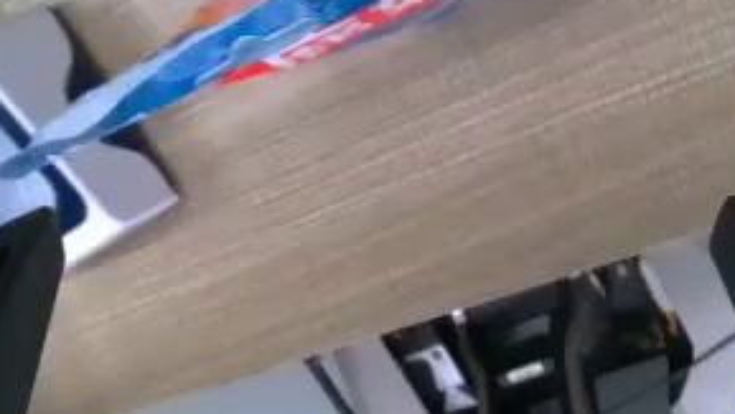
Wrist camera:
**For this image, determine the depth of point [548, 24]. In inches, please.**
Looks like 12.0 in.

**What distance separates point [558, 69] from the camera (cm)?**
Somewhere near 30.9 cm.

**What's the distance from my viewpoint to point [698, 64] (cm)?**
Roughly 29.3 cm.

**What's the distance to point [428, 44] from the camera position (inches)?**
The depth is 12.6 in.

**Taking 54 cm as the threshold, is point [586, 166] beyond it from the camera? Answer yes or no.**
No.

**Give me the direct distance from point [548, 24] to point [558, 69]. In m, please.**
Approximately 0.017 m.

